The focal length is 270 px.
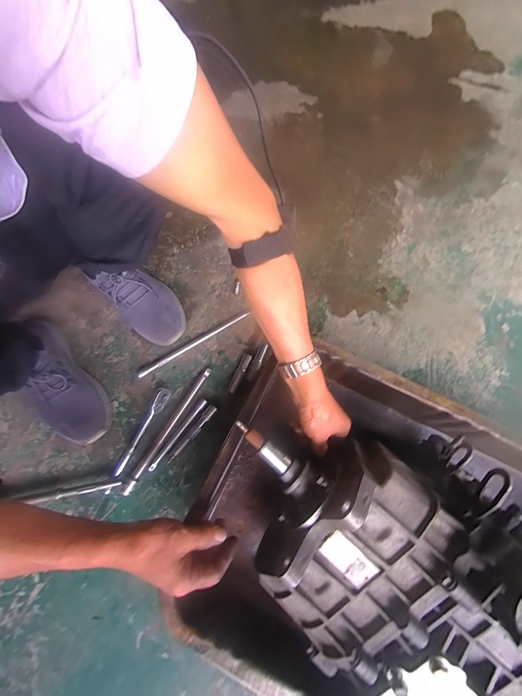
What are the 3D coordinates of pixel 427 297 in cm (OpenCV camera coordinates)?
(36.4, -11.0, 58.1)

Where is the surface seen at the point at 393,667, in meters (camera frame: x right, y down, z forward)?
(0.137, 0.329, 0.274)

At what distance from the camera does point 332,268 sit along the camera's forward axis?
589mm

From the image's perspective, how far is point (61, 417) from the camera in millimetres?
451

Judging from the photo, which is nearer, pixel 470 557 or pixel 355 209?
pixel 470 557

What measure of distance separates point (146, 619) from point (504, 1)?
1.922 m

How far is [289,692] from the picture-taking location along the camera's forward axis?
0.314 meters

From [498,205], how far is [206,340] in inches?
30.12

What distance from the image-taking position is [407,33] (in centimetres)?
83.7

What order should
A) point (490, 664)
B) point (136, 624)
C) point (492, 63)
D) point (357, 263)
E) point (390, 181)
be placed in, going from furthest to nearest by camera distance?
point (492, 63)
point (390, 181)
point (357, 263)
point (136, 624)
point (490, 664)

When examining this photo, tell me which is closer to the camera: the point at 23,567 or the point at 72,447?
the point at 23,567

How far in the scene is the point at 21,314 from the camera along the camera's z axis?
1.713 ft

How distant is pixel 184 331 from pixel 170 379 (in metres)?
0.103

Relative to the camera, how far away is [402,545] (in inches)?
11.11

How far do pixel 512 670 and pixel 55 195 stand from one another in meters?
0.920

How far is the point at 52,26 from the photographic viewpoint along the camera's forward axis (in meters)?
0.119

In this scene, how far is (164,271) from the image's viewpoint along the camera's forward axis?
0.581 meters

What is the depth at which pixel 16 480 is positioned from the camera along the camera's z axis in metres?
0.450

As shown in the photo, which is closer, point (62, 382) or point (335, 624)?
point (335, 624)

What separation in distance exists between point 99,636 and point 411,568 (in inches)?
18.55

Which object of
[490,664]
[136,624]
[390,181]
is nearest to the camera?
[490,664]

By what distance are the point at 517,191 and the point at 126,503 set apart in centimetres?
110.5

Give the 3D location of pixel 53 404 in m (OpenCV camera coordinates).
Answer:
(-0.347, 0.094, 0.445)
